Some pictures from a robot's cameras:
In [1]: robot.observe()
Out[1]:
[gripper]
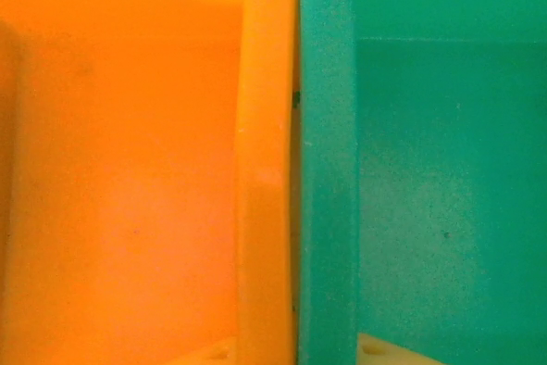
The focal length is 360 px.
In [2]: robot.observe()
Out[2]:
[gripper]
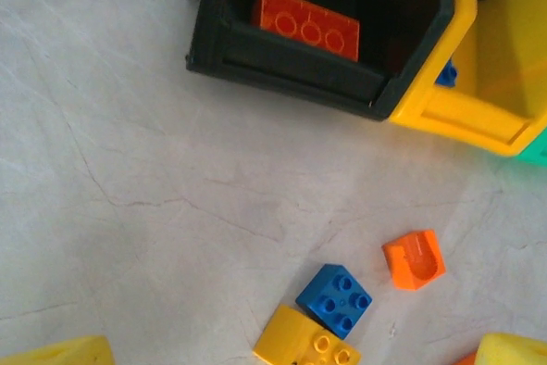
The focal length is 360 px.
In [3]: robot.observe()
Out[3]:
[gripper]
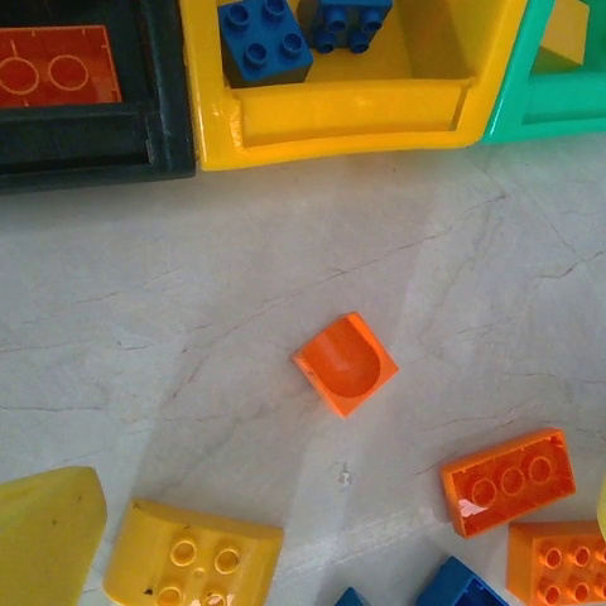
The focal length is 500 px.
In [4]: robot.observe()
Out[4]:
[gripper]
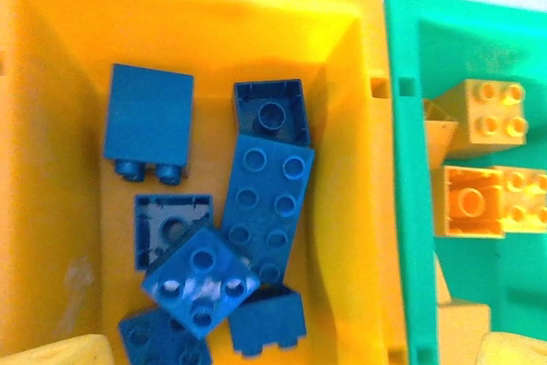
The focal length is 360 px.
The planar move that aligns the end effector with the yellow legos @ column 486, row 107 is 10 cm right and 4 cm up.
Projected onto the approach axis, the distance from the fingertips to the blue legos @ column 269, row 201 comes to 7 cm.
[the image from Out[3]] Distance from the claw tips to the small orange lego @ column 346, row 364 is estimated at 12 cm.
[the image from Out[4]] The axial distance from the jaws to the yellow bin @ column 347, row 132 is 7 cm.
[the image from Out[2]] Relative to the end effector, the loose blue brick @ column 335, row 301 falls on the right.
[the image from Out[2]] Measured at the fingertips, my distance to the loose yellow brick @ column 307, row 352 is 11 cm.
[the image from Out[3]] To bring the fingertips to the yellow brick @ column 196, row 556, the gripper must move 5 cm left, 9 cm down and 5 cm forward.
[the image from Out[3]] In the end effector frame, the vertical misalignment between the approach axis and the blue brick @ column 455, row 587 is 13 cm down.
